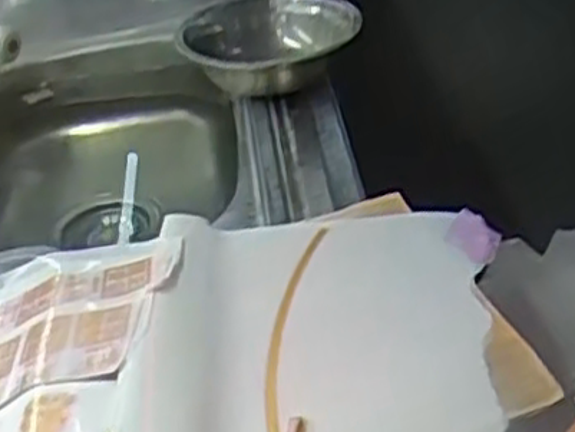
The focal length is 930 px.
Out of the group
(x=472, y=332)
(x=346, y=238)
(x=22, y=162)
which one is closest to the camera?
(x=472, y=332)

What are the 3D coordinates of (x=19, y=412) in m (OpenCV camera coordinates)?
(-0.150, 0.110, 0.516)

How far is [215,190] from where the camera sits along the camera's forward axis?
0.904 metres

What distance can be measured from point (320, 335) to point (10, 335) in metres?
0.200

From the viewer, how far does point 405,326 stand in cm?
54.5

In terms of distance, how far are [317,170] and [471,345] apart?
0.722ft

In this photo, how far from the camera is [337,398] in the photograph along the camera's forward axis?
49.5 centimetres

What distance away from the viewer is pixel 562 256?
1155 millimetres

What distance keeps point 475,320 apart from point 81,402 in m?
0.227

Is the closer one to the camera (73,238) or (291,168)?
(291,168)

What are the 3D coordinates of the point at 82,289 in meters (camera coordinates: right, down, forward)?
(-0.130, 0.046, 0.585)

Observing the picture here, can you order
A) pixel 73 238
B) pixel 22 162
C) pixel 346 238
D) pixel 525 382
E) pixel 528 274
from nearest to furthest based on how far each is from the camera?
pixel 525 382 < pixel 346 238 < pixel 73 238 < pixel 22 162 < pixel 528 274

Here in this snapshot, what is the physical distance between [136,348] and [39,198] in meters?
0.490

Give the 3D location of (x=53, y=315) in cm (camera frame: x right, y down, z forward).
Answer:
(-14.4, 6.1, 56.9)

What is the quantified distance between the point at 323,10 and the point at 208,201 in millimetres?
213

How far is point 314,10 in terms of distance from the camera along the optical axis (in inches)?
33.79

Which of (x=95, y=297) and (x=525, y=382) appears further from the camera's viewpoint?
(x=95, y=297)

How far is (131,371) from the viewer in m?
0.507

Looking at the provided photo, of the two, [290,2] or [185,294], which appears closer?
[185,294]

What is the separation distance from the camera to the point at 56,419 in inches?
19.25

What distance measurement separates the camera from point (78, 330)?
1.812 ft

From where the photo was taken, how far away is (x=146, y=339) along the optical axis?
52.1 cm

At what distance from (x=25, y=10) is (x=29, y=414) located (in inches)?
32.27
